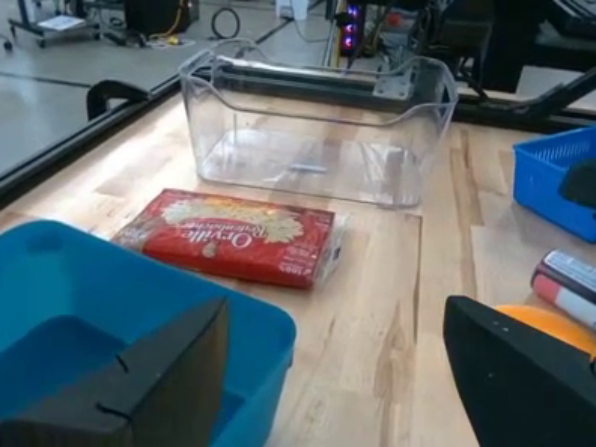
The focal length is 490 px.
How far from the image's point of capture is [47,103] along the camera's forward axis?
299.5 centimetres

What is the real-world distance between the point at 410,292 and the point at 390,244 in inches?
2.41

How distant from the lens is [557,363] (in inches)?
2.86

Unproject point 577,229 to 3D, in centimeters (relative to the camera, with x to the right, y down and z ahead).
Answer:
(25.2, 0.5, 43.8)

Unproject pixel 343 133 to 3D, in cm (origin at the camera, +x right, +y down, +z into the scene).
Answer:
(4.0, -7.8, 42.4)

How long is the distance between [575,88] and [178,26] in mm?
4345

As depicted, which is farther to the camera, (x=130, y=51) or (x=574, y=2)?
(x=130, y=51)

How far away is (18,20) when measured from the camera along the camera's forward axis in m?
4.168

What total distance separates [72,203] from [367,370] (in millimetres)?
303

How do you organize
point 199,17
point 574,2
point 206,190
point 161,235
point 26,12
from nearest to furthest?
point 161,235 → point 206,190 → point 574,2 → point 26,12 → point 199,17

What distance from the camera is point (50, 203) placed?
17.11 inches

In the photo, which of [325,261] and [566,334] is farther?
[325,261]

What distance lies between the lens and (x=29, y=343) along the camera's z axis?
0.966 feet

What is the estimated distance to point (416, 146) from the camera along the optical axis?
42.1 centimetres

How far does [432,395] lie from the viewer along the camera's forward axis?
283mm

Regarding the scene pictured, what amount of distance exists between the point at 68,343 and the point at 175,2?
4.575 meters

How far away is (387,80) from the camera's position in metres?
0.727

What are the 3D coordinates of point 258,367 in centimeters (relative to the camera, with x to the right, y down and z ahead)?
(-2.1, 7.5, 25.4)

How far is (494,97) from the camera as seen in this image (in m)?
0.770

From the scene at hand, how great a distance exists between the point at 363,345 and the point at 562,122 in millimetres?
510

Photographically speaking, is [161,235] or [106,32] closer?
[161,235]

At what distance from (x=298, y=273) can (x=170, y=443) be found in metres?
0.275

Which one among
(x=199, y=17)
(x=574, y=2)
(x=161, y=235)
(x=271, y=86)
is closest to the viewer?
(x=161, y=235)
